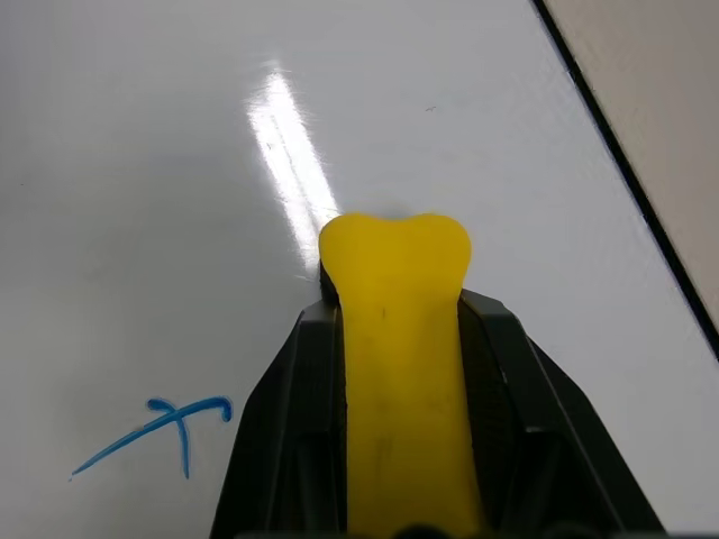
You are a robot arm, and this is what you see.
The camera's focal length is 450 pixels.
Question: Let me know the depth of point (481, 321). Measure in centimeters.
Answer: It's 8.1 centimeters away.

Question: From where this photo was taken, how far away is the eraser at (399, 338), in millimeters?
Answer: Roughly 87 millimeters from the viewpoint.

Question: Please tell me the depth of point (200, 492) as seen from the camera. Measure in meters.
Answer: Looks like 0.107 meters.

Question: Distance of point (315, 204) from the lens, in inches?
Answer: Estimated at 4.8 inches.

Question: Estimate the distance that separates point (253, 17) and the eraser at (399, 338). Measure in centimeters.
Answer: roughly 10.6 centimeters

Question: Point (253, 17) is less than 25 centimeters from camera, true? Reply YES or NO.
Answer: YES

